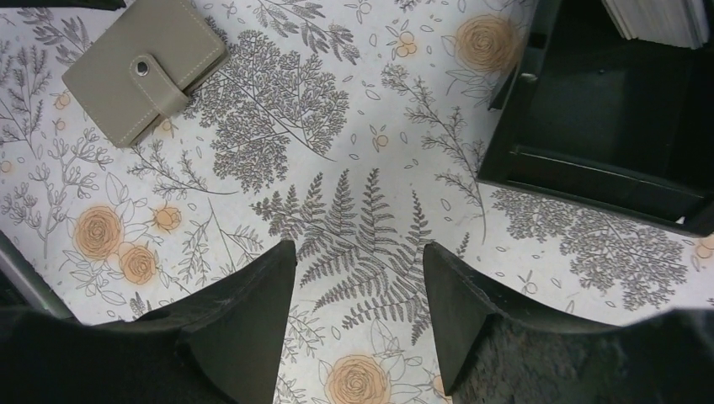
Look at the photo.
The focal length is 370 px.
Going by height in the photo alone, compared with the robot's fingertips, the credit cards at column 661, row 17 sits higher.
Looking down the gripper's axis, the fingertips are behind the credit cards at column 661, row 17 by 143 mm.
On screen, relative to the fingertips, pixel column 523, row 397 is lower.
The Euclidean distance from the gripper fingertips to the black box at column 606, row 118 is 186 mm.
